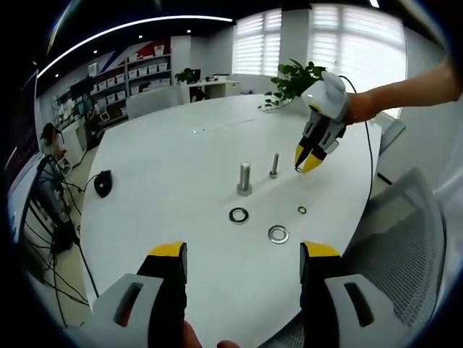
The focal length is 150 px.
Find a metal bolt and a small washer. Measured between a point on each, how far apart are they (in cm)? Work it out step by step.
Metal bolt: at (273, 174), depth ≈ 35.5 cm
Small washer: at (240, 209), depth ≈ 28.1 cm
Offset across the image ≈ 10.4 cm
Depth offset = 35.5 − 28.1 = 7.4 cm
Total distance = √(offset across the image² + depth offset²) = √(10.4² + 7.4²) = 12.8 cm
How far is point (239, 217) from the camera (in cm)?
26.8
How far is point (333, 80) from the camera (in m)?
0.171
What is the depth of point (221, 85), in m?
2.635
